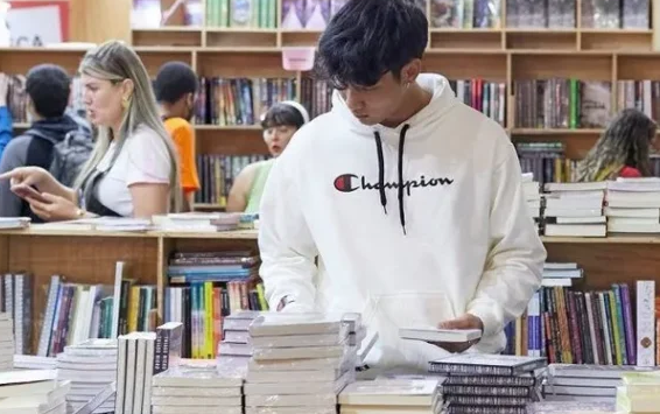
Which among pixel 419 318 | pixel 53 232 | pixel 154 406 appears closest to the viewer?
pixel 154 406

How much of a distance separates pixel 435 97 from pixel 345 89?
0.25 meters

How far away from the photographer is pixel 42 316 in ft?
16.9

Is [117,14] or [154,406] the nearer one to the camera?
[154,406]

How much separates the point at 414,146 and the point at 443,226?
0.62 ft

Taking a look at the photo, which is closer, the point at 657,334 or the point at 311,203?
the point at 311,203

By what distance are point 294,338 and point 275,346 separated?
4cm

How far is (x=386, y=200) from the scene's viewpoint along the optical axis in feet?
9.57

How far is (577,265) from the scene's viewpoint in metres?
5.28

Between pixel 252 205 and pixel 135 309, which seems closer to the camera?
pixel 135 309

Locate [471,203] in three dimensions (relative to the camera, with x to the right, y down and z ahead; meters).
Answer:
(0.31, -0.01, 2.93)

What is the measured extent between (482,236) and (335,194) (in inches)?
13.2

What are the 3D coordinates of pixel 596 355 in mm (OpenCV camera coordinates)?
(1042, 579, 5225)

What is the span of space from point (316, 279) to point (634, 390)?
0.93m

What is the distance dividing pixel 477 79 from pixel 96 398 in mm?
6783

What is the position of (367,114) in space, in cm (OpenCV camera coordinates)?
(8, -19, 285)

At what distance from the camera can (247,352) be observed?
8.23 ft

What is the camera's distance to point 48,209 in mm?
4960

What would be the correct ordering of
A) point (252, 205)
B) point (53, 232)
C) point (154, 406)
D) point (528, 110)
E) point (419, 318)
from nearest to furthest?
point (154, 406)
point (419, 318)
point (53, 232)
point (252, 205)
point (528, 110)

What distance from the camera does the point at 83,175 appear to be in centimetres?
496

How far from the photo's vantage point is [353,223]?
9.60 ft

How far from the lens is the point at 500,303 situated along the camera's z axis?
2886mm

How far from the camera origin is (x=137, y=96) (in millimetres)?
4663
